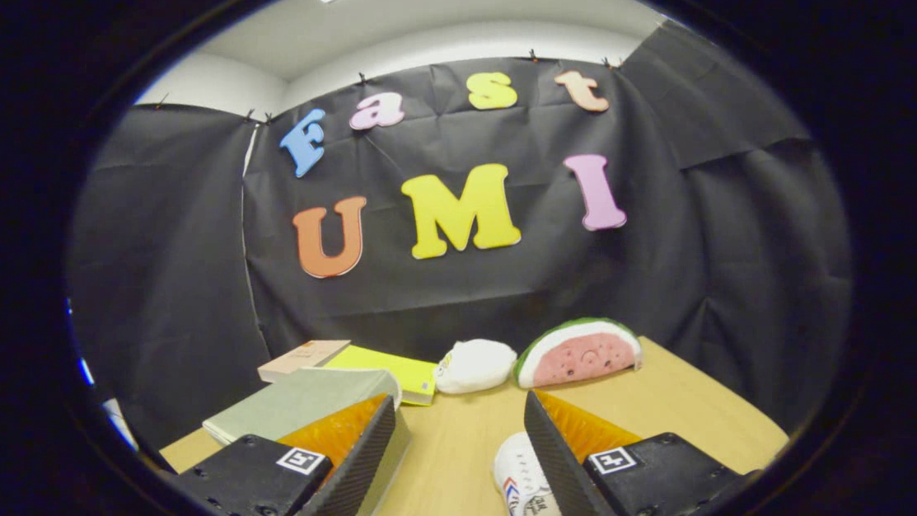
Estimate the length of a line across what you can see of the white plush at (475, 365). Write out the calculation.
Physical size: about 17.4 cm
Endpoints: (433, 372), (516, 359)
Apparent size = sqrt((516 - 433)^2 + (372 - 359)^2) = 84 px
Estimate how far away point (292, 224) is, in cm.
81.4
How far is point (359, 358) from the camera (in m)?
0.550
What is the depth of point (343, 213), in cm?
79.8
